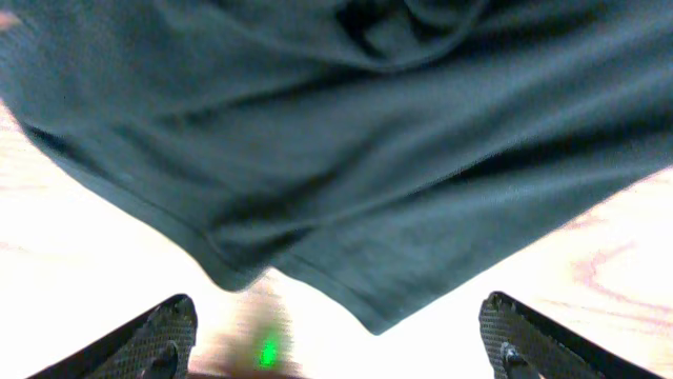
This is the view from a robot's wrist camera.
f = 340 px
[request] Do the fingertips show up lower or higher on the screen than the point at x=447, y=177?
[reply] lower
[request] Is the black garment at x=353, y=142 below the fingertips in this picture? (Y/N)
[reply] N
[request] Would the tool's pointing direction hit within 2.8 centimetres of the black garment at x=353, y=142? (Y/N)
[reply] Y
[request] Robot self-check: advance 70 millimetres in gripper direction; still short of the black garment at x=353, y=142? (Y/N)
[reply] Y
